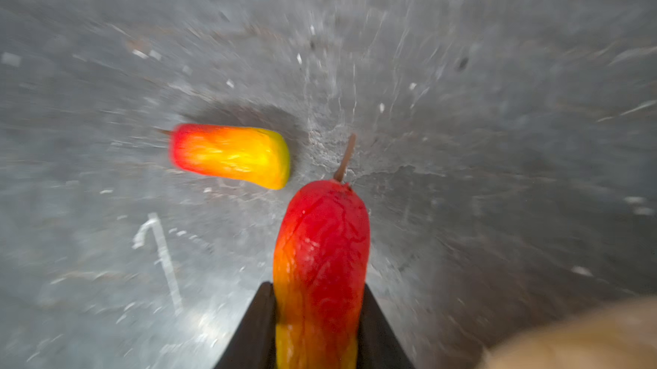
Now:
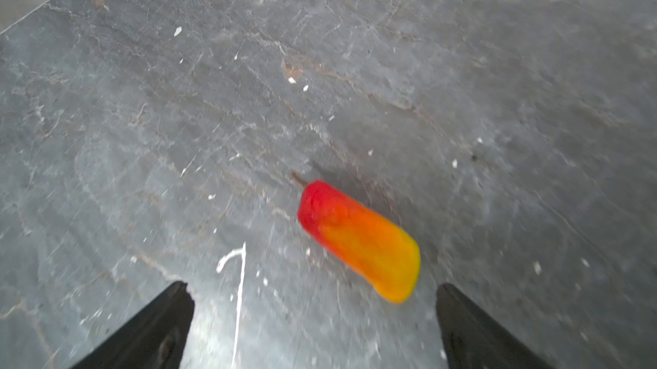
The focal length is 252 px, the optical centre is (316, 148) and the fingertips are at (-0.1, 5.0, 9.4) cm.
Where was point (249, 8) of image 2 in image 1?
[70, 2]
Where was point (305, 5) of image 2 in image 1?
out of view
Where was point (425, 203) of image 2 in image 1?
[286, 101]
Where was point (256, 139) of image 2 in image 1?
[126, 121]
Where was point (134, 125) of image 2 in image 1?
[5, 167]
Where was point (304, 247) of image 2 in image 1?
[203, 188]
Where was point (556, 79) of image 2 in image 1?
out of view
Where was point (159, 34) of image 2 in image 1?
out of view
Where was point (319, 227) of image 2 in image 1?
[195, 162]
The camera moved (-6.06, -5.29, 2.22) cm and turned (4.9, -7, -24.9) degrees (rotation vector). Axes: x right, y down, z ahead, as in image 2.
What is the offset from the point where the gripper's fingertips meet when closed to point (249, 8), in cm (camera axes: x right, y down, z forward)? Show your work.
Match in image 1: (70, 2)
Lens distortion: small, but non-square pixels can throw off triangulation
Depth by eye ≈ 23.8 cm
Right of the camera ≈ -6.2 cm
Down from the camera ≈ -12.4 cm
From the fingertips = (right, down, depth) - fingertips = (-6.2, -12.4, 23.8) - (-0.1, 5.0, 9.4) = (-6.1, -17.4, 14.4) cm
Is that point where the fingertips would close? no
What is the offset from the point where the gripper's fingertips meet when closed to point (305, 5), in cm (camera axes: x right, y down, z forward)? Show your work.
Match in image 1: out of view, so can't triangulate
Depth by eye ≈ 22.9 cm
Right of the camera ≈ -1.0 cm
Down from the camera ≈ -12.2 cm
From the fingertips = (right, down, depth) - fingertips = (-1.0, -12.2, 22.9) - (-0.1, 5.0, 9.4) = (-0.9, -17.2, 13.5) cm
Is that point where the fingertips would close? no
